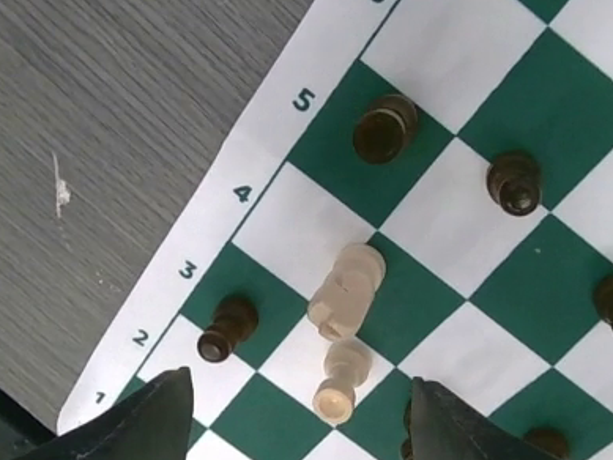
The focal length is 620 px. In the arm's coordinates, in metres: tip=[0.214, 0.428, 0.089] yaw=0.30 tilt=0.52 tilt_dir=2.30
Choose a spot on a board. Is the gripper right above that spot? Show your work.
Board: at (571, 52)
Where the gripper would land: (325, 338)
Offset right in the picture ≈ 0.060 m
Offset up in the picture ≈ 0.076 m
Picture right, in the arm's axes = (cos(yaw), sin(yaw)) = (cos(0.30), sin(0.30)) = (0.955, 0.296)
Picture up, in the arm's axes = (-sin(yaw), cos(yaw)) = (-0.296, 0.955)
Move = offset right · picture right + offset up · picture up = 0.060 · (0.955, 0.296) + 0.076 · (-0.296, 0.955) = (0.035, 0.090) m
Goal = tip + move = (0.214, 0.428) + (0.035, 0.090) = (0.249, 0.518) m
Length of the move = √(0.035² + 0.090²) = 0.097 m
Lined up (within 0.02 m)? 0.097 ≥ 0.02, so no
